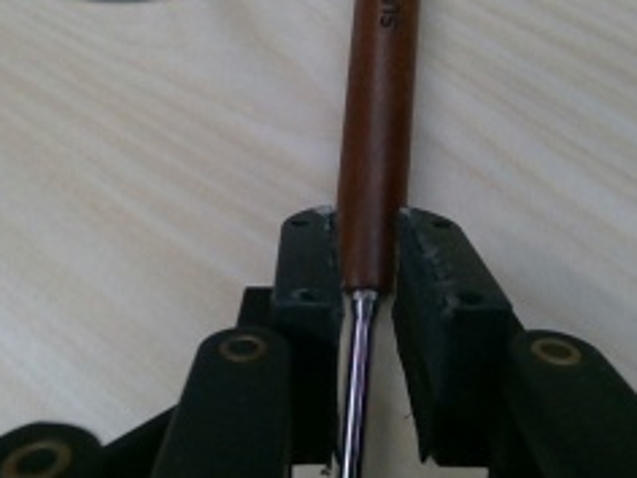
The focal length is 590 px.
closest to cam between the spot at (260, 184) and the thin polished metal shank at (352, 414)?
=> thin polished metal shank at (352, 414)
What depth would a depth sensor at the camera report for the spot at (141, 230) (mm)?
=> 160
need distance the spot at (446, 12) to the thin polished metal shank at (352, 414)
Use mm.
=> 115
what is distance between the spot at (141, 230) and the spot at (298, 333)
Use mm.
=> 97
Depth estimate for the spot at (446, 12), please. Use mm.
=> 166
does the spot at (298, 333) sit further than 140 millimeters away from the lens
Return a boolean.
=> false
